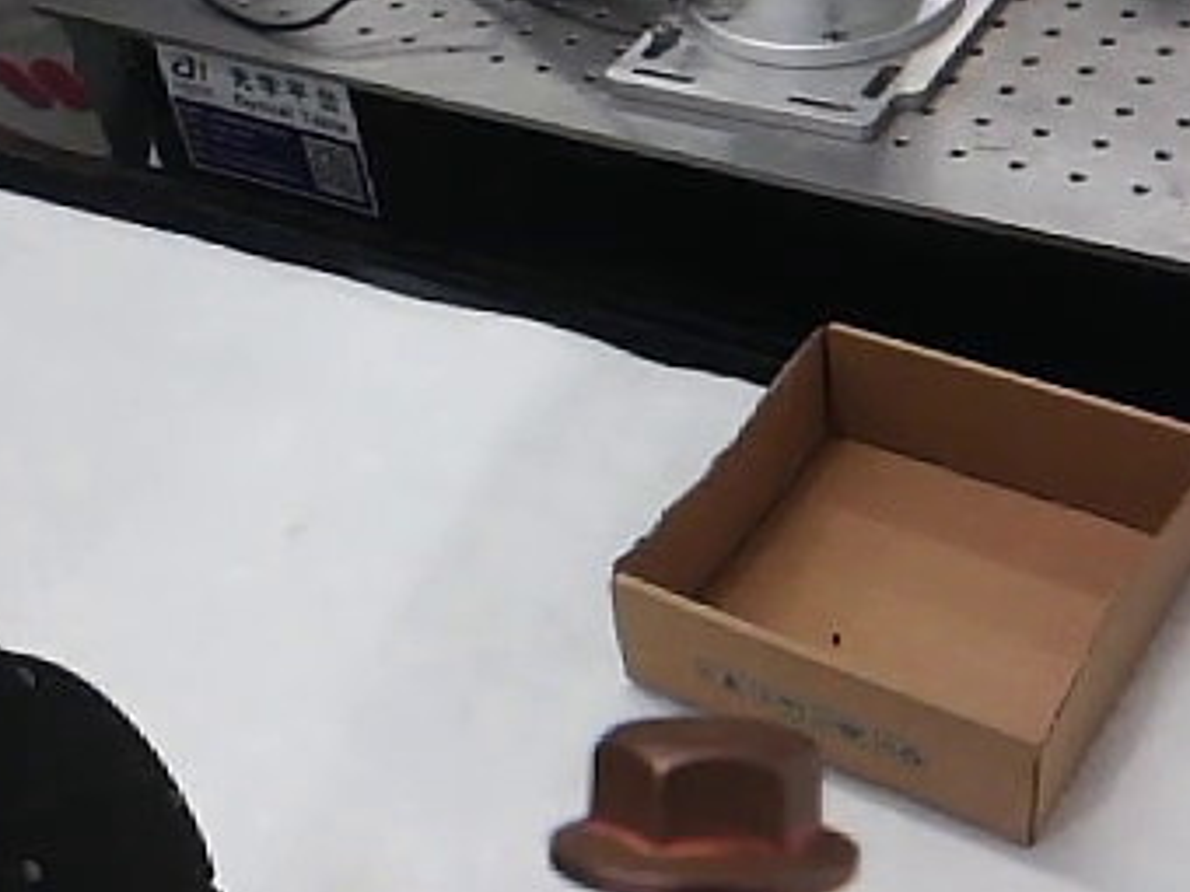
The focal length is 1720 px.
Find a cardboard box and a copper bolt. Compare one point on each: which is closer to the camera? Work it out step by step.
Cardboard box: pixel (932, 557), depth ≈ 60.2 cm
Copper bolt: pixel (708, 834), depth ≈ 10.8 cm
Comparison: 10.8 < 60.2
Closer to the camera: copper bolt
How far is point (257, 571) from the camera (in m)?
0.636
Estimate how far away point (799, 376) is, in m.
0.613
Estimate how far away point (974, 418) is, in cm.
60.8
